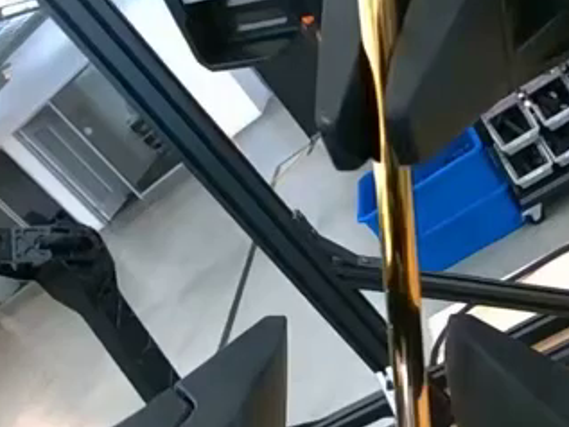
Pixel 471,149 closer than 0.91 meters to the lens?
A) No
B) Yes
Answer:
A
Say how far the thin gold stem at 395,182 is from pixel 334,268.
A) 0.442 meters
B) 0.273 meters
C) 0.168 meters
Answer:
A
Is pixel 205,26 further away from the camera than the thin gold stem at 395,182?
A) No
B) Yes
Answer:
B
